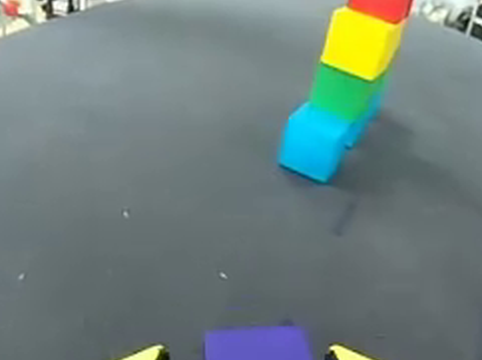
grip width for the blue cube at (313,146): 0.034 m
